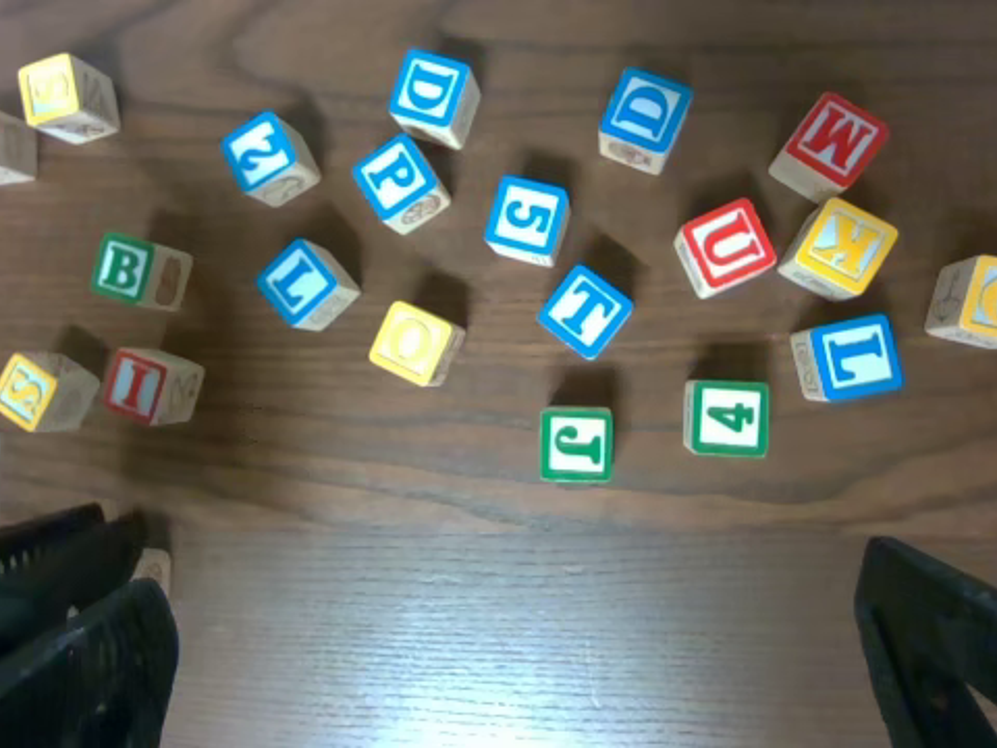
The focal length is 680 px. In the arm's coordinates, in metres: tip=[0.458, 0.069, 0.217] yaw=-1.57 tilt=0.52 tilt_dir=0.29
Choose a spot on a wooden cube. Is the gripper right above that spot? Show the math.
Wooden cube: pixel (67, 90)
Going straight down, the gripper lands at: (567, 483)
Offset right in the image ≈ -0.242 m
Offset up in the image ≈ 0.185 m
Image right, in the arm's axes = (cos(yaw), sin(yaw)) = (cos(-1.57), sin(-1.57)) = (0.001, -1.000)
Image up, in the arm's axes = (-sin(yaw), cos(yaw)) = (1.000, 0.001)
Move = offset right * image right + offset up * image up = -0.242 * (0.001, -1.000) + 0.185 * (1.000, 0.001) = (0.185, 0.242) m
Target = tip + move = (0.458, 0.069) + (0.185, 0.242) = (0.643, 0.311) m
Distance to move = sqrt(0.185^2 + 0.242^2) = 0.305 m
Lined up (within 0.02 m)? 0.305 >= 0.02, so no
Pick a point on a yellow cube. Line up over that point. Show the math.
Yellow cube: pixel (846, 237)
Going straight down, the gripper lands at: (567, 483)
Offset right in the image ≈ 0.112 m
Offset up in the image ≈ 0.100 m
Image right, in the arm's axes = (cos(yaw), sin(yaw)) = (cos(-1.57), sin(-1.57)) = (0.001, -1.000)
Image up, in the arm's axes = (-sin(yaw), cos(yaw)) = (1.000, 0.001)
Move = offset right * image right + offset up * image up = 0.112 * (0.001, -1.000) + 0.100 * (1.000, 0.001) = (0.100, -0.112) m
Target = tip + move = (0.458, 0.069) + (0.100, -0.112) = (0.558, -0.043) m
Distance to move = sqrt(0.100^2 + (-0.112)^2) = 0.150 m
Lined up to begin with (within 0.02 m)? 0.150 >= 0.02, so no
